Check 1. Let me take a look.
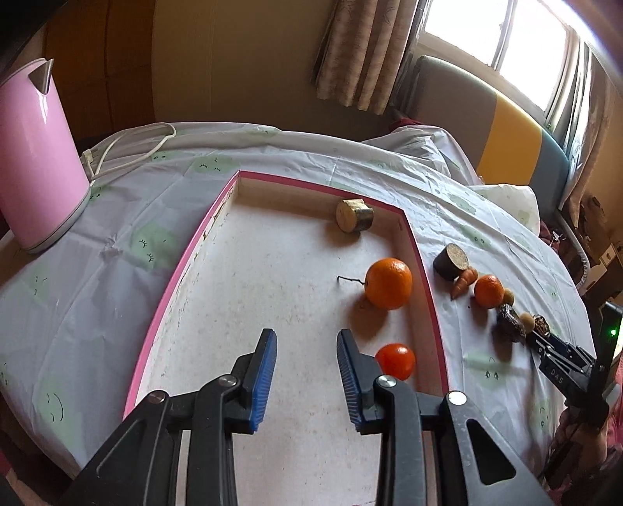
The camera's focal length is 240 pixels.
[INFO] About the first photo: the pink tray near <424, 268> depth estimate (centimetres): 18.9
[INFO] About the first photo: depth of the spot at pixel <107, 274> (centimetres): 15.9
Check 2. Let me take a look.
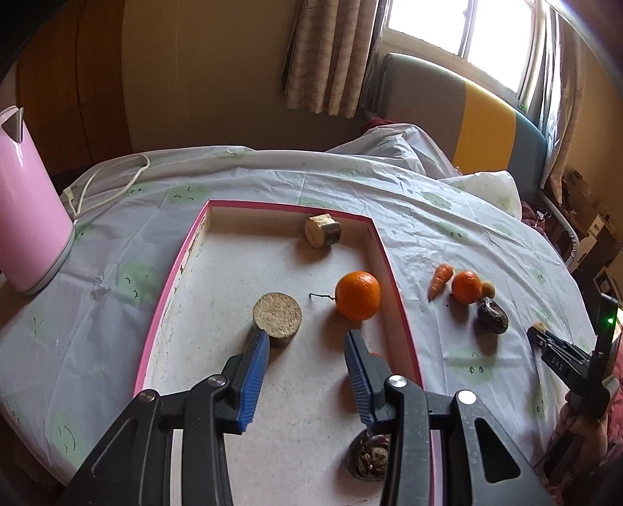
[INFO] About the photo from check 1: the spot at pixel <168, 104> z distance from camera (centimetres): 103.6
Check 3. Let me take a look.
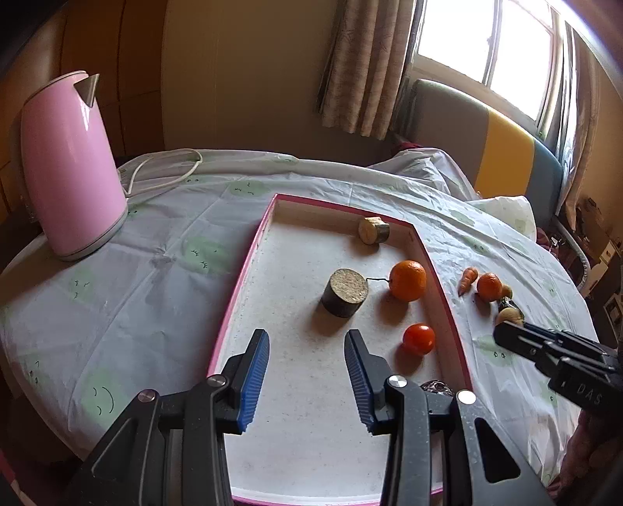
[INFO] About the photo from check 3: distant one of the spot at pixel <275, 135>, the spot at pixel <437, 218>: spot at pixel <275, 135>
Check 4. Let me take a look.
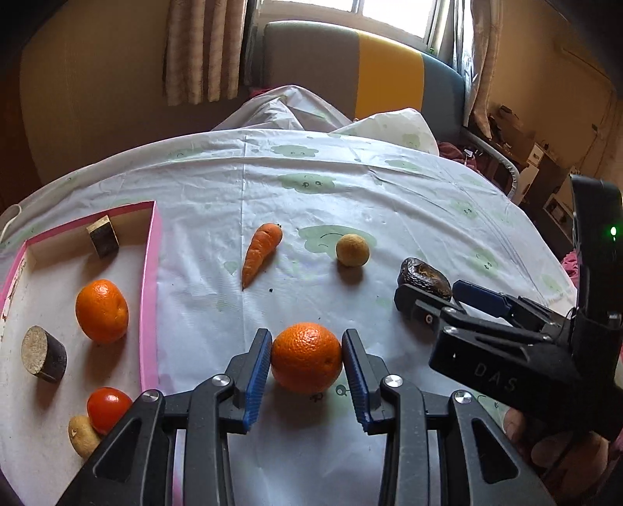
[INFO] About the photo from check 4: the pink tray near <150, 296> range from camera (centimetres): 13.2
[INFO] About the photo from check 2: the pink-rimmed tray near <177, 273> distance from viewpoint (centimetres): 17.8
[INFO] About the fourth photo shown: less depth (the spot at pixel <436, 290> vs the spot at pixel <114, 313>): spot at pixel <114, 313>
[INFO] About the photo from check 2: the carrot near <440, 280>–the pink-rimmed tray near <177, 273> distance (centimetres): 26.0
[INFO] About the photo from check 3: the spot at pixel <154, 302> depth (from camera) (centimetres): 18.6
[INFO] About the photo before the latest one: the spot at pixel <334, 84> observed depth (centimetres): 80.2
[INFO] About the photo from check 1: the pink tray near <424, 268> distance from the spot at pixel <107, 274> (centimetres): 28.0
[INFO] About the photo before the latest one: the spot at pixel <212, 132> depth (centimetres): 119.0
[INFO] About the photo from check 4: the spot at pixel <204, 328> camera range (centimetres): 13.9
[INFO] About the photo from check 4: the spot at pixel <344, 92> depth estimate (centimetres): 77.4
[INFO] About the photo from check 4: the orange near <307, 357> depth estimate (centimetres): 10.2
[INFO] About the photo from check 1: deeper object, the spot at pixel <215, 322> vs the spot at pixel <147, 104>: spot at pixel <147, 104>
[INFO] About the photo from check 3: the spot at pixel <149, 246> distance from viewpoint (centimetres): 23.4
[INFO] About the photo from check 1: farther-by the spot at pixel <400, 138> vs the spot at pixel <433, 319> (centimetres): 45.2
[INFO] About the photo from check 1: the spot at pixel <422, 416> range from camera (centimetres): 6.3
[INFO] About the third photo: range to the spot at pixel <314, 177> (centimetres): 39.0
